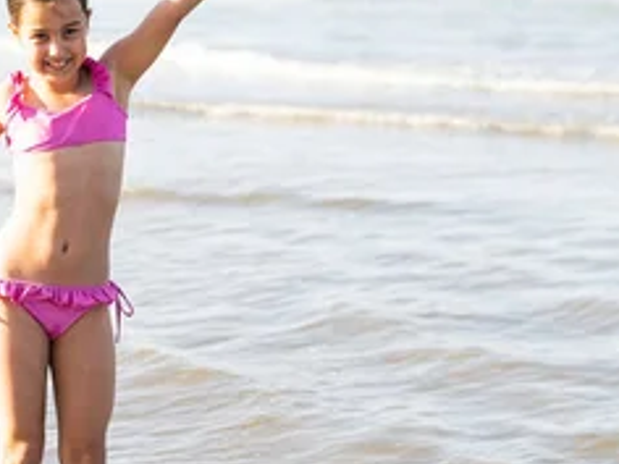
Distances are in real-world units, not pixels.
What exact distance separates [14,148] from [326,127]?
34.0ft

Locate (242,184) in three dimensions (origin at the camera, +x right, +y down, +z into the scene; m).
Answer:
(-0.37, -0.26, 11.98)

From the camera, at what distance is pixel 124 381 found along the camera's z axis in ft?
24.2

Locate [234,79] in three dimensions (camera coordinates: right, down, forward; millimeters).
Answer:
(-650, -1323, 19033)

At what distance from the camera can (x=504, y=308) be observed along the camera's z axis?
330 inches

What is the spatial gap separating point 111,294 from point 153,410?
214cm

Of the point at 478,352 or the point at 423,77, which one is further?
the point at 423,77

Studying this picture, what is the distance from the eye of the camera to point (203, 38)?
23.9m

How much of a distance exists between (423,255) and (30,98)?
16.3ft

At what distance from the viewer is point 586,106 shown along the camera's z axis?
16.1m

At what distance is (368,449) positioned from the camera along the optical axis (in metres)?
6.45

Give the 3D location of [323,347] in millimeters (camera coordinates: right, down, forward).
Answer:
(51, 409, 7809)

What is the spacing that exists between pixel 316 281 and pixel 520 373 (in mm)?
1859

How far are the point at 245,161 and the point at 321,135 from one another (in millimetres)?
1614

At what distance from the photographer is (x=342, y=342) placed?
7.90m

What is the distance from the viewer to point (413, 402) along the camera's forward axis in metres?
6.99

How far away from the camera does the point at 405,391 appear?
713 centimetres

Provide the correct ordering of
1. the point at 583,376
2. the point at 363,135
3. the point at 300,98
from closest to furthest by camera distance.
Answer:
1. the point at 583,376
2. the point at 363,135
3. the point at 300,98

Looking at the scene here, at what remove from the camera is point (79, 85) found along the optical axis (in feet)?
15.8

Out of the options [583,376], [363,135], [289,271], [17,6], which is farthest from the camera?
[363,135]

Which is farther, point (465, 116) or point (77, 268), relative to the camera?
point (465, 116)

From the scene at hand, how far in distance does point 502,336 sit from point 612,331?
0.41 m
